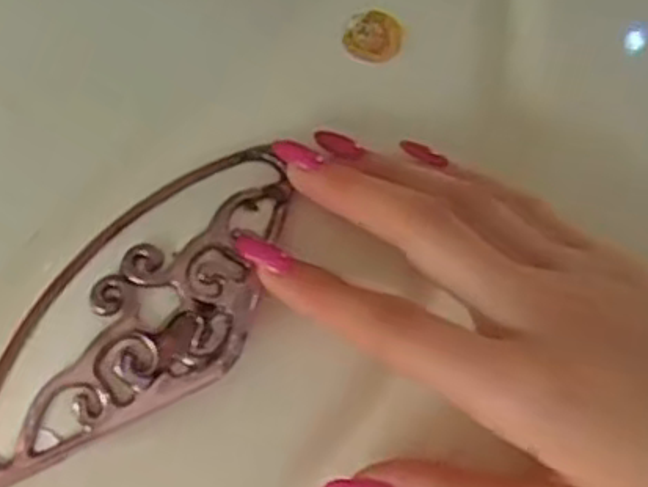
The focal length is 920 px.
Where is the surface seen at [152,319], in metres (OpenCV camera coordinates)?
(-0.046, 0.021, 0.248)

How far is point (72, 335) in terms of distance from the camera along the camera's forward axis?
0.245 metres

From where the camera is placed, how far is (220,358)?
24.7 centimetres

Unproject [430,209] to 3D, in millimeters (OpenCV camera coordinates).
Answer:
(29, -9, 256)

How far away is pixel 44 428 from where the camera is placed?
241mm

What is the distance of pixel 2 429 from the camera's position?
241 mm

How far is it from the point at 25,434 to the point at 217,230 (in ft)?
0.244

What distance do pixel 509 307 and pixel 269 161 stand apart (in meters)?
0.085

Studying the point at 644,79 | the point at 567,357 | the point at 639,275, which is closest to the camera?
the point at 567,357

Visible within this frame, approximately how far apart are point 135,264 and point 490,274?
96 mm

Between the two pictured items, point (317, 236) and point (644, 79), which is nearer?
point (317, 236)

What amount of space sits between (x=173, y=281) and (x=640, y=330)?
123 mm

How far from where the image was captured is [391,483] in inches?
9.47

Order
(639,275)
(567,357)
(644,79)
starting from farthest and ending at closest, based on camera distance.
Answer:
(644,79) → (639,275) → (567,357)

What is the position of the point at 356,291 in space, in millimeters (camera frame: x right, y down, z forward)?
(9, 13, 251)

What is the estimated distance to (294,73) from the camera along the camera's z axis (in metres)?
0.497

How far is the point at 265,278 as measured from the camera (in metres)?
0.257

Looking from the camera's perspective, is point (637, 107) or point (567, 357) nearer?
point (567, 357)

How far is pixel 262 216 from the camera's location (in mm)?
271

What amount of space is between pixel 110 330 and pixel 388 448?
0.263ft

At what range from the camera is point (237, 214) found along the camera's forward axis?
0.266 meters

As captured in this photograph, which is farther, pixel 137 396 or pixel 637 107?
pixel 637 107
